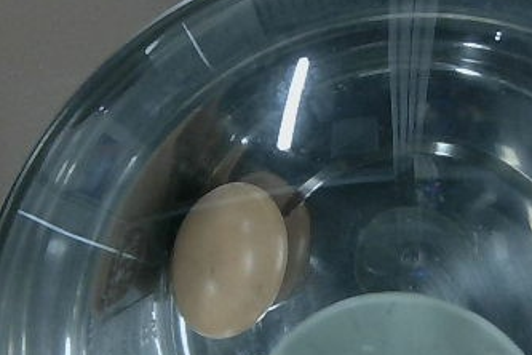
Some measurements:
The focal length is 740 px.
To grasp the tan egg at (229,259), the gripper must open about 4.2 cm.
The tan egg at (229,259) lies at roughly 26.6 cm from the camera.
